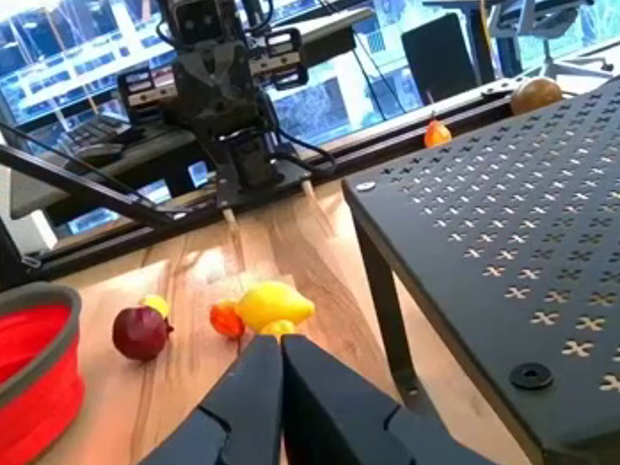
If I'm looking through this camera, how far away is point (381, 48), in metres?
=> around 3.677 metres
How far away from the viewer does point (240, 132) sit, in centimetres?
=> around 73.8 centimetres
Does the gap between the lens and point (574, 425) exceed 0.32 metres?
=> no
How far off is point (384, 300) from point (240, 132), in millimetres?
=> around 446 millimetres
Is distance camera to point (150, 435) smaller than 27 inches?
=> yes
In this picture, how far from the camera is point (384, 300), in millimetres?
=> around 347 millimetres
